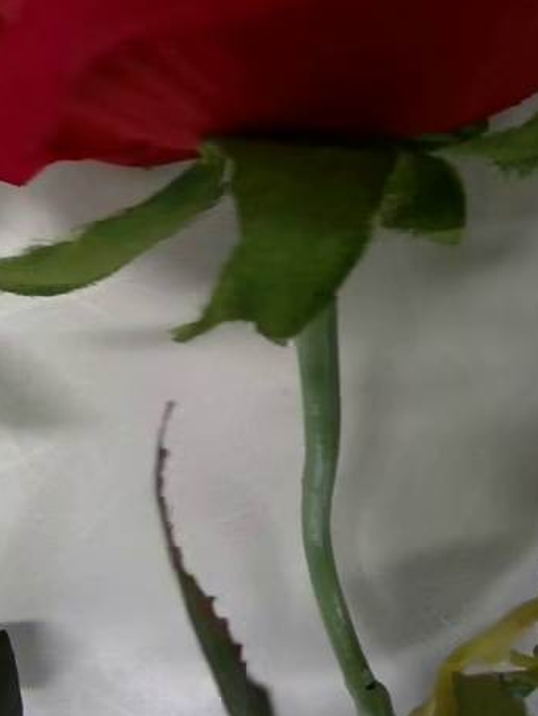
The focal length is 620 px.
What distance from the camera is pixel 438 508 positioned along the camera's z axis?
4.15 inches

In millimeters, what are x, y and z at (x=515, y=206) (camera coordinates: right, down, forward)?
(39, -24, 96)

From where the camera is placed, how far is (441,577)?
10.8 cm

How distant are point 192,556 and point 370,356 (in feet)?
0.151

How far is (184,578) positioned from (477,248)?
0.075 m

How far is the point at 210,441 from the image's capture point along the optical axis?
103 mm

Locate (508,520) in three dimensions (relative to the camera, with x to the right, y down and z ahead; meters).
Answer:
(0.042, 0.028, 0.106)

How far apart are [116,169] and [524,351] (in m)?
0.071

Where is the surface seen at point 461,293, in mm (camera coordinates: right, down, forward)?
(31, -10, 98)

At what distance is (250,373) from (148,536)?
3.3 cm

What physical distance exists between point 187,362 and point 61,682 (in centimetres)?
6.3

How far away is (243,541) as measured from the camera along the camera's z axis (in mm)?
106

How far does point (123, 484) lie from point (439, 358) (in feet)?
0.186

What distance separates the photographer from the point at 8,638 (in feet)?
0.350

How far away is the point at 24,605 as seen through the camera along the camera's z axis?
10.9 cm

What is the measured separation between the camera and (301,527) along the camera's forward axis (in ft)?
0.347

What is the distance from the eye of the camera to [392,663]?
0.364 feet

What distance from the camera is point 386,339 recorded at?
100 mm
